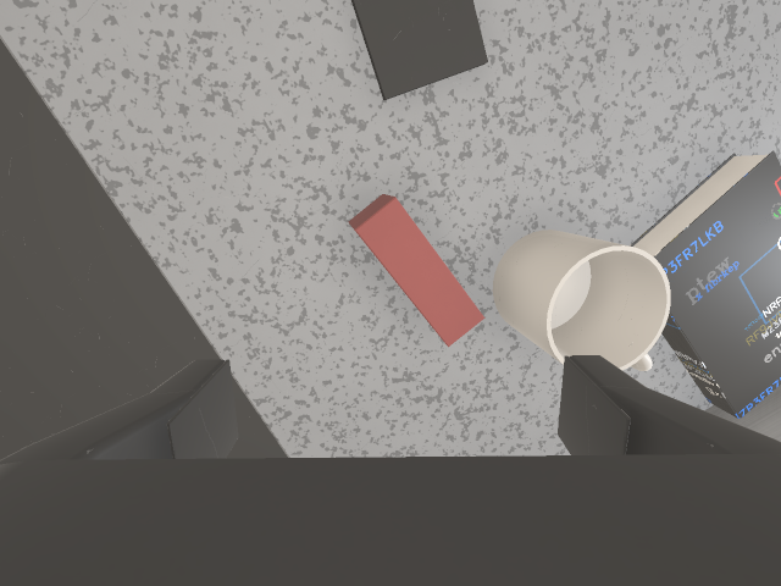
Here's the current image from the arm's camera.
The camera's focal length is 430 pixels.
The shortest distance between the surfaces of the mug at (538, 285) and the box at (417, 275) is 2.7 cm.
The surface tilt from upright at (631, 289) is 0 deg.
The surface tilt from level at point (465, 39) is 0 deg.
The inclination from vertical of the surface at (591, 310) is 0 deg.
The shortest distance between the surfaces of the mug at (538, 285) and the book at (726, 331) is 1.9 cm.
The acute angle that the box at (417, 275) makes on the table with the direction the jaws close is 53 deg.
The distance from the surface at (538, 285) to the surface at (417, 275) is 7.8 cm.
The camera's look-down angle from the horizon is 72 deg.
